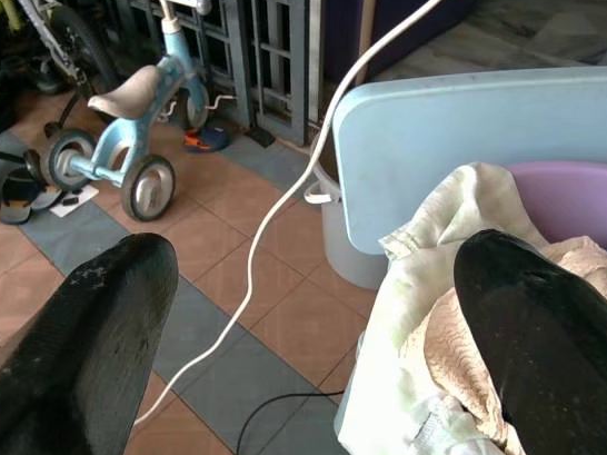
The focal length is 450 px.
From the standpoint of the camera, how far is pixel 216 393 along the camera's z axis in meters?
0.860

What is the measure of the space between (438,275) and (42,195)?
1.148 metres

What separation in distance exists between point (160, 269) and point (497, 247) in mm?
69

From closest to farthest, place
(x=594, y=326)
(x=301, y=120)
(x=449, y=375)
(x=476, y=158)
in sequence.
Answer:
(x=594, y=326) < (x=449, y=375) < (x=476, y=158) < (x=301, y=120)

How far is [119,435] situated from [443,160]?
1.286 ft

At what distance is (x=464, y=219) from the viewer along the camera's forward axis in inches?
13.06

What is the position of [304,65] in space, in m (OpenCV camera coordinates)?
(0.000, -0.408, 1.132)

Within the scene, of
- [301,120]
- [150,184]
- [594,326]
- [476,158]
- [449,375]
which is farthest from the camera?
[301,120]

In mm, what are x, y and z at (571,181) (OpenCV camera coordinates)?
(230, -39, 392)

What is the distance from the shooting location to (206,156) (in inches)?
50.14

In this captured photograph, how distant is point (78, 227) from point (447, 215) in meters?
1.014

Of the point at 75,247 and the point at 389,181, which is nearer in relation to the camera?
the point at 389,181

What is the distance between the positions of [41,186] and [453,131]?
43.93 inches

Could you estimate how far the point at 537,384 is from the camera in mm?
72

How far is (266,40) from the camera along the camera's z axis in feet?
3.897

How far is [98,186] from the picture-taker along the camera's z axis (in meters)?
1.195

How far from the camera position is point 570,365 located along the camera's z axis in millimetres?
65

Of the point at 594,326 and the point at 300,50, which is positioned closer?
the point at 594,326

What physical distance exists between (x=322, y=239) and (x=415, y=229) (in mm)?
755

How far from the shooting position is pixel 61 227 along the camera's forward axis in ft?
3.610

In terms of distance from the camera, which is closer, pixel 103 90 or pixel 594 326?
pixel 594 326

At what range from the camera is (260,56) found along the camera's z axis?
47.43 inches

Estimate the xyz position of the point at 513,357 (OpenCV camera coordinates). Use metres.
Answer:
(0.037, 0.023, 0.079)
